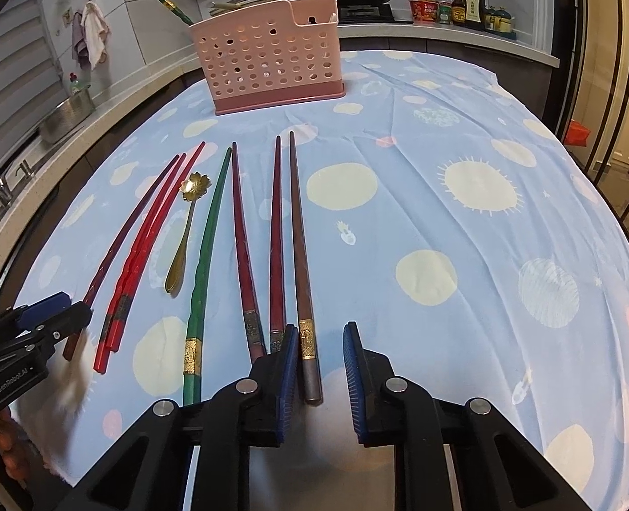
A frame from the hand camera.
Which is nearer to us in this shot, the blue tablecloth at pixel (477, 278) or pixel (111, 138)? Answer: blue tablecloth at pixel (477, 278)
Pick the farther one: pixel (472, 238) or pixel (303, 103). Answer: pixel (303, 103)
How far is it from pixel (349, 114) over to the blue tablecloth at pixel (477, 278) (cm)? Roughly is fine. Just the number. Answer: 22
